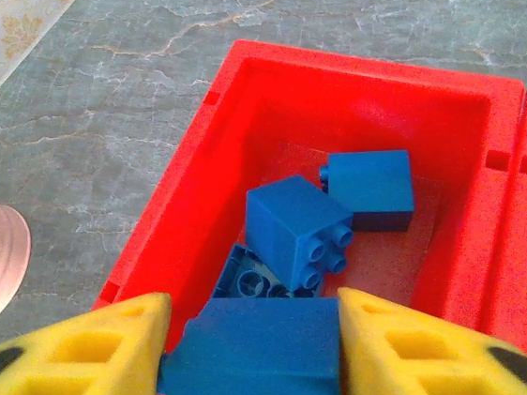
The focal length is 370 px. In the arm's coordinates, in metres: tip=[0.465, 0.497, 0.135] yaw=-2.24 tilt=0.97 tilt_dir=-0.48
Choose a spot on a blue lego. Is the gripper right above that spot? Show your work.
Blue lego: at (258, 352)
Going straight down, the gripper lands at: (257, 310)
Gap right in the image: about 0.002 m
Gap up in the image: about -0.011 m
Image right, in the arm's axes = (cos(yaw), sin(yaw)) = (cos(-2.24), sin(-2.24)) = (-0.620, -0.784)
Image up, in the arm's axes = (-sin(yaw), cos(yaw)) = (0.784, -0.620)
Move = gap right * image right + gap up * image up = 0.002 * (-0.620, -0.784) + (-0.011) * (0.784, -0.620) = (-0.010, 0.005) m
Goal = tip + move = (0.465, 0.497) + (-0.010, 0.005) = (0.455, 0.502) m
Distance to move = sqrt((-0.010)^2 + 0.005^2) = 0.011 m
Lined up (within 0.02 m)? 0.011 < 0.02, so yes
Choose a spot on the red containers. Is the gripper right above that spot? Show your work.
Red containers: at (474, 98)
Going straight down, the gripper lands at: (257, 310)
Gap right in the image: about 0.076 m
Gap up in the image: about 0.073 m
Image right, in the arm's axes = (cos(yaw), sin(yaw)) = (cos(-2.24), sin(-2.24)) = (-0.620, -0.784)
Image up, in the arm's axes = (-sin(yaw), cos(yaw)) = (0.784, -0.620)
Move = gap right * image right + gap up * image up = 0.076 * (-0.620, -0.784) + 0.073 * (0.784, -0.620) = (0.010, -0.105) m
Goal = tip + move = (0.465, 0.497) + (0.010, -0.105) = (0.475, 0.392) m
Distance to move = sqrt(0.010^2 + (-0.105)^2) = 0.105 m
Lined up (within 0.02 m)? 0.105 >= 0.02, so no
